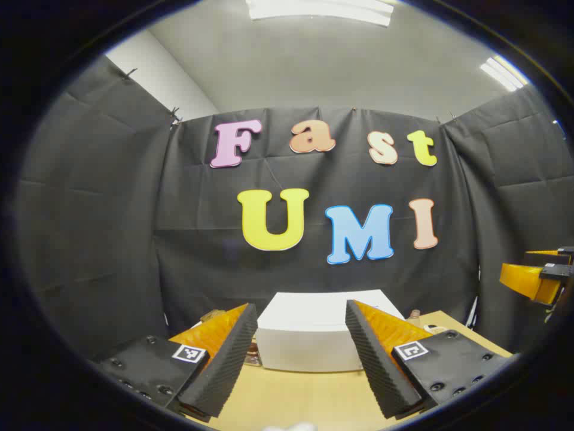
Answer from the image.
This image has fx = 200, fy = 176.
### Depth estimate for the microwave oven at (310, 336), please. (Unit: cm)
44.9 centimeters

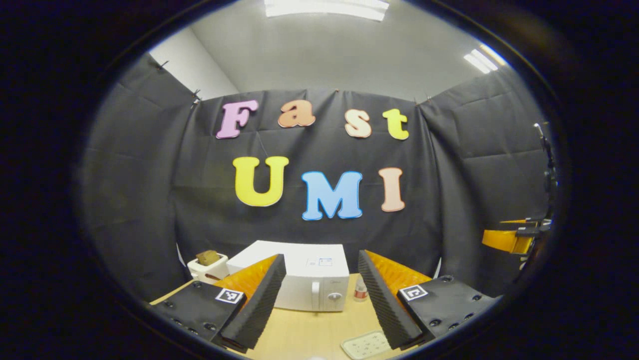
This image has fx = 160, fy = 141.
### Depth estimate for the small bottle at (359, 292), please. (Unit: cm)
50.2 centimeters

